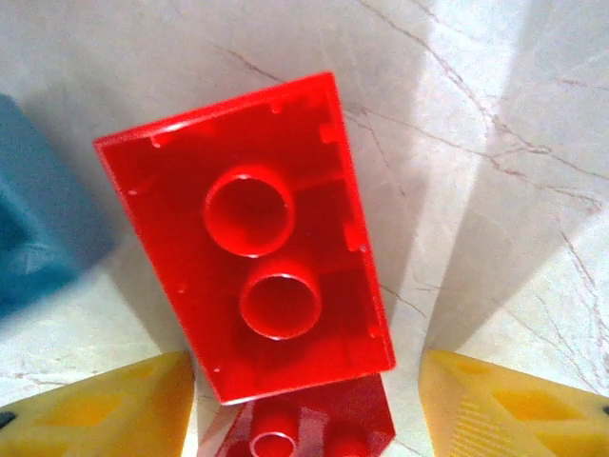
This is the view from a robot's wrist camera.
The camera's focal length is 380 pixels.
[request] Is the blue brick at [38, 238] on the left or right of the gripper as seen in the photo?
[reply] left
[request] To point the jaws dead-on at the red brick at [252, 276], how much should they move horizontally and vertically in the gripper's own frame? No need to be exact. Say it as you would aloud.
[reply] nine millimetres to the left and thirty-nine millimetres up
[request] Based on the hand-eye camera, up or down to aim at the blue brick at [38, 238]?
[reply] up
